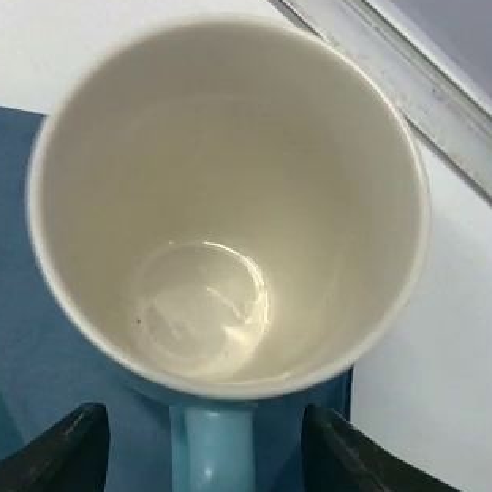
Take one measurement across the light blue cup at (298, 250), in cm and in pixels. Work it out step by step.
True size ≈ 7.4 cm
Opposite edges: (96, 346), (425, 191)
Size in the image = √((425 - 96)² + (346 - 191)²) = 364 px
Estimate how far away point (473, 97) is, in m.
0.253
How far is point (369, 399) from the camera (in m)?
0.223
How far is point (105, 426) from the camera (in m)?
0.150
